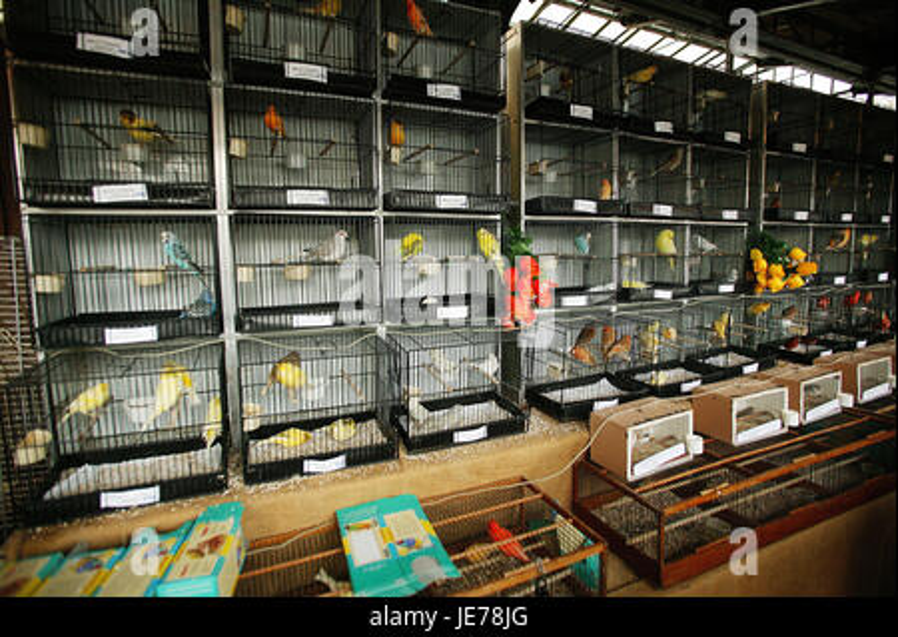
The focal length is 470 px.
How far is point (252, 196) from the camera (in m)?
1.037
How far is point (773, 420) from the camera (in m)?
1.134
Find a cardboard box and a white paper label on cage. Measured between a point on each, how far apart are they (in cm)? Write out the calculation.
Cardboard box: at (643, 436), depth ≈ 103.4 cm
White paper label on cage: at (130, 498), depth ≈ 87.4 cm
Difference across the image ≈ 102.1 cm
Depth difference = 103.4 − 87.4 = 16.0 cm
Distance = √(difference across the image² + depth difference²) = √(102.1² + 16.0²) = 103.3 cm
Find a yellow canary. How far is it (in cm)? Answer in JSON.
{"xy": [142, 128], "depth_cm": 99.3}
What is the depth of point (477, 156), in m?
1.411
